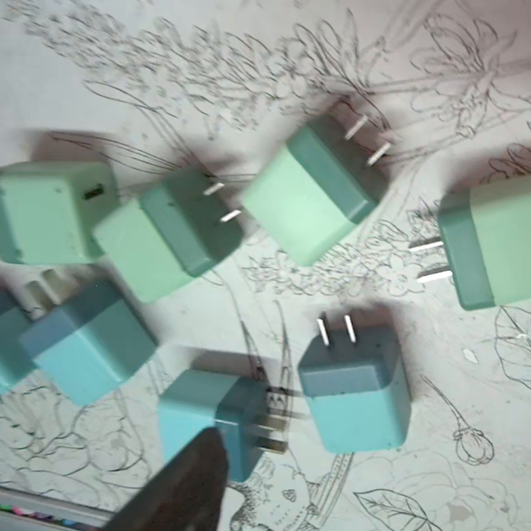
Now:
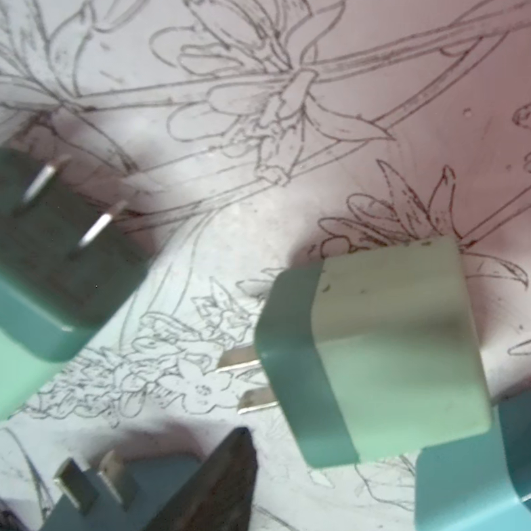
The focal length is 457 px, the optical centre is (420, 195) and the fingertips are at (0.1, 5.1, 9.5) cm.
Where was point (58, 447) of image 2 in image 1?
[304, 317]
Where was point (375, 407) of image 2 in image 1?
[505, 263]
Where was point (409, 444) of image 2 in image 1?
[525, 292]
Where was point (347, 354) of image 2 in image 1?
[490, 224]
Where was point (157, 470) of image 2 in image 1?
[368, 332]
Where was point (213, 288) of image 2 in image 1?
[419, 204]
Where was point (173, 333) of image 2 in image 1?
[391, 235]
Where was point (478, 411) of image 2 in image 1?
out of view
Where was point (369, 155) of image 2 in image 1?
[523, 119]
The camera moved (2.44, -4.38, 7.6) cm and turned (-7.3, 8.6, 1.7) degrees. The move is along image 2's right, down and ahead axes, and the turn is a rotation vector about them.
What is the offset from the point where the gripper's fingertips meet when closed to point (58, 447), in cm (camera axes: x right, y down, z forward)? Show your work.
In image 1: (304, 317)
Lens distortion: small
Corrected for the turn = (304, 317) rotated by (7.3, -8.6, -1.7) degrees = (235, 265)
Parallax in y = 265 − 447 = -182 px
Pixels from centre = 265 − 195 = 70 px
Depth = (focal length × move down − pixels from centre × move ahead) / parallax = (457 × (-4.38) − 70 × 7.6) / (-182) = (-2001.66 − 532) / (-182) = -2533.66 / (-182) = 13.9 cm
Right of the camera ≈ -11.0 cm
Down from the camera ≈ 7.2 cm
From the fingertips = (right, down, depth) − fingertips = (-11.0, 7.2, 13.9) − (0.1, 5.1, 9.5) = (-11.1, 2.1, 4.4) cm
Between the fingers? no
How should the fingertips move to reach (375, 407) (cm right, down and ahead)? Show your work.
In image 1: (505, 263)
Lens distortion: small
Corrected for the turn = (505, 263) rotated by (7.3, -8.6, -1.7) degrees = (436, 202)
Parallax in y = 202 − 407 = -205 px
Pixels from centre = 202 − 195 = 7 px
Depth = (focal length × move down − pixels from centre × move ahead) / parallax = (457 × (-4.38) − 7 × 7.6) / (-205) = (-2001.66 − 53.2) / (-205) = -2054.86 / (-205) = 10.0 cm
Right of the camera ≈ -1.0 cm
Down from the camera ≈ 4.3 cm
From the fingertips = (right, down, depth) − fingertips = (-1.0, 4.3, 10.0) − (0.1, 5.1, 9.5) = (-1.1, -0.8, 0.5) cm
Between the fingers? maybe
